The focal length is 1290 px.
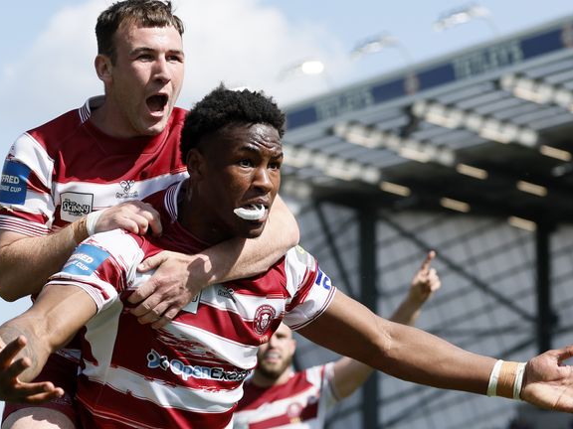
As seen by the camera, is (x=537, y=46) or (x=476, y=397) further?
(x=476, y=397)

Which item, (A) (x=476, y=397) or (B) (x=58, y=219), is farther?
(A) (x=476, y=397)

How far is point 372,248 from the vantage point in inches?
1618

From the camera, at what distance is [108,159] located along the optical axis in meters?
5.23

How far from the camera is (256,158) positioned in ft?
15.1

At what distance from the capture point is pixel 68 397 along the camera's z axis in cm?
494

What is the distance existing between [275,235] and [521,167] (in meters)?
30.3

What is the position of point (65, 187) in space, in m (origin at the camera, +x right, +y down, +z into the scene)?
(-0.88, -0.11, 5.13)

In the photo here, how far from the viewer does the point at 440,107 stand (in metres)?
30.2

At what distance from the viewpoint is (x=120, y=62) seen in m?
5.31

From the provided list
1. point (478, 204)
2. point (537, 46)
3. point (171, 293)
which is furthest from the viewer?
point (478, 204)

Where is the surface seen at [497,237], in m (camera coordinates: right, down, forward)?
(6.62, 0.73, 40.67)

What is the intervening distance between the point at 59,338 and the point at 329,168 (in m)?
31.4

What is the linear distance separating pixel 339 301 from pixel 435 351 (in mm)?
432

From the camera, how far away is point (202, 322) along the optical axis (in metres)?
4.72

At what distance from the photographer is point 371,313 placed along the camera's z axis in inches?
209

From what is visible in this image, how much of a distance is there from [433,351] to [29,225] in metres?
1.69

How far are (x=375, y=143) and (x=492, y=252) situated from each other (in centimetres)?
977

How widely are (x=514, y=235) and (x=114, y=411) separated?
36.6 m

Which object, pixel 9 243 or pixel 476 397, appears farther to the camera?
pixel 476 397

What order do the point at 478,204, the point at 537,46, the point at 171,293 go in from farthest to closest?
1. the point at 478,204
2. the point at 537,46
3. the point at 171,293

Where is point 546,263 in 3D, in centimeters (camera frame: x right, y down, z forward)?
(798, 151, 3989)

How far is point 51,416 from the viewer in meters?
4.75
